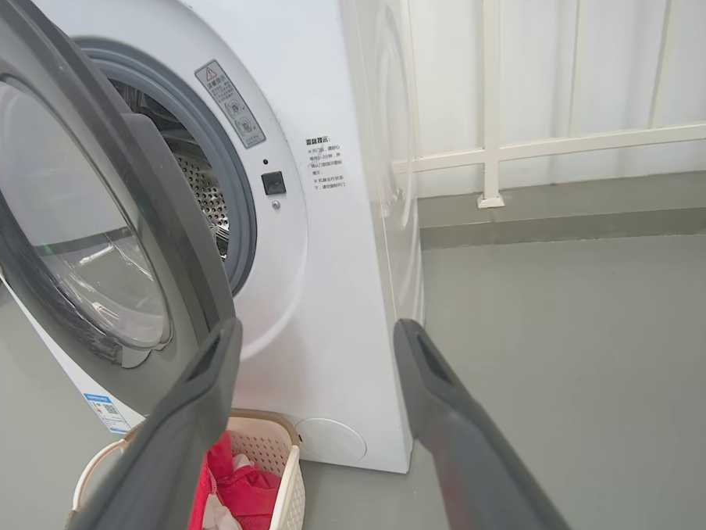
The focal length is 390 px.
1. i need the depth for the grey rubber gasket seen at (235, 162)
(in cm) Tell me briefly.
I'd say 36.0 cm.
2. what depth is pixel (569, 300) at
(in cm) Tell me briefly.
About 80.8 cm from the camera.
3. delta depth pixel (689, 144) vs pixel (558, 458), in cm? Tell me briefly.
48.7 cm.
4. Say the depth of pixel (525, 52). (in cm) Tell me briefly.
About 91.8 cm.
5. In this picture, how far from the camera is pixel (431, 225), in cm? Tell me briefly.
Its depth is about 103.4 cm.
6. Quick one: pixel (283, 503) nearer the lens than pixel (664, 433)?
yes
